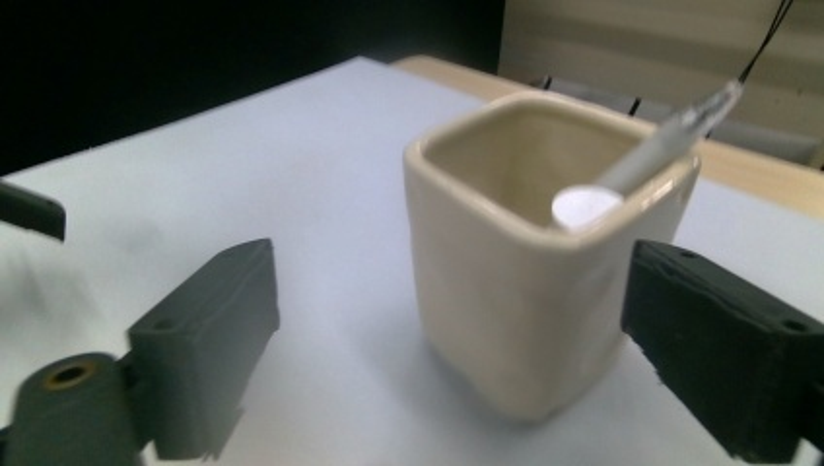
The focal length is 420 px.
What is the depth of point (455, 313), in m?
0.17
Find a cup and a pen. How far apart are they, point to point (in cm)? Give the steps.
Cup: pixel (506, 292), depth ≈ 12.9 cm
Pen: pixel (659, 146), depth ≈ 13.5 cm
Offset in the image plane ≈ 6.9 cm
Depth offset = 13.5 - 12.9 = 0.6 cm
Distance = √(offset in the image plane² + depth offset²) = √(6.9² + 0.6²) = 6.9 cm
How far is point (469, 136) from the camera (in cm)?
17.2
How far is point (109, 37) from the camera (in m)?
0.57
